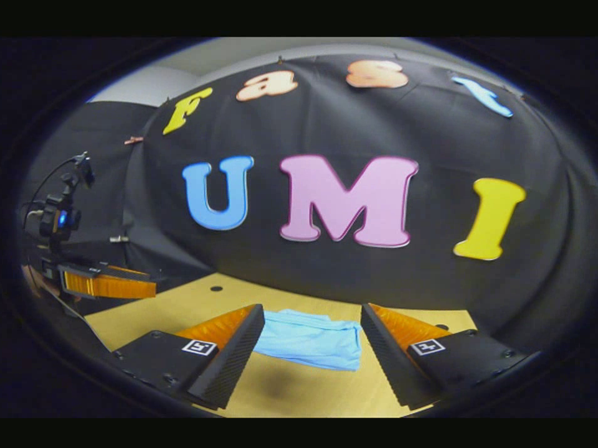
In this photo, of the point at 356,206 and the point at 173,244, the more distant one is the point at 173,244.
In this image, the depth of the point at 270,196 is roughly 54.6 cm.
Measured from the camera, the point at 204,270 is 72.9 cm away.
